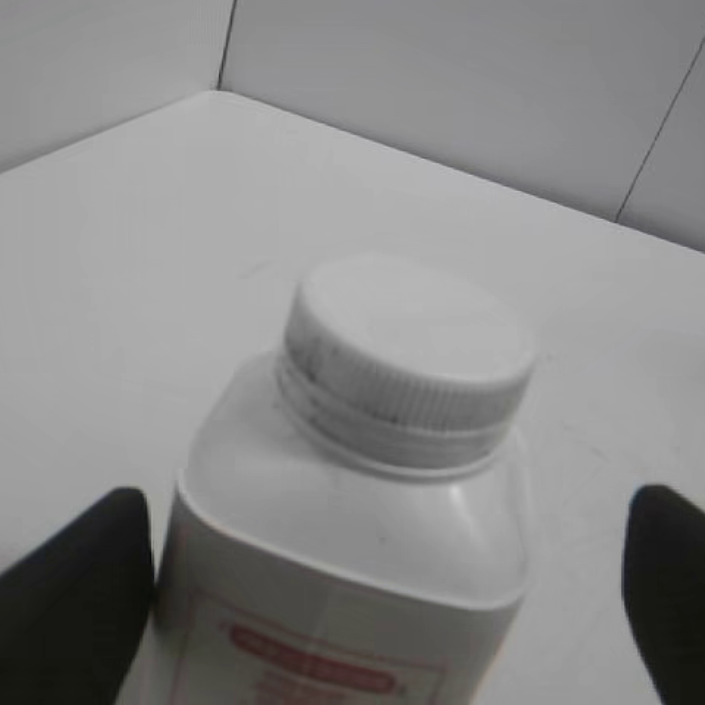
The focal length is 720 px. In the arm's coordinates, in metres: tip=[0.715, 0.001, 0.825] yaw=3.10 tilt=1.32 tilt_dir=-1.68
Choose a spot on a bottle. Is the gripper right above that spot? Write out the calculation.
Bottle: at (347, 514)
Spot straight below the gripper: (391, 541)
Offset right in the image ~ -0.011 m
Offset up in the image ~ -0.011 m, ignoring height (the point only appears above the landing spot because of the viewpoint)
Image right, in the arm's axes = (cos(yaw), sin(yaw)) = (cos(3.10), sin(3.10)) = (-0.999, 0.042)
Image up, in the arm's axes = (-sin(yaw), cos(yaw)) = (-0.042, -0.999)
Move = offset right * image right + offset up * image up = -0.011 * (-0.999, 0.042) + (-0.011) * (-0.042, -0.999) = (0.011, 0.011) m
Goal = tip + move = (0.715, 0.001) + (0.011, 0.011) = (0.726, 0.012) m
Distance to move = sqrt(0.011**2 + 0.011**2) = 0.016 m
Lined up (within 0.02 m)? 0.016 < 0.02, so yes
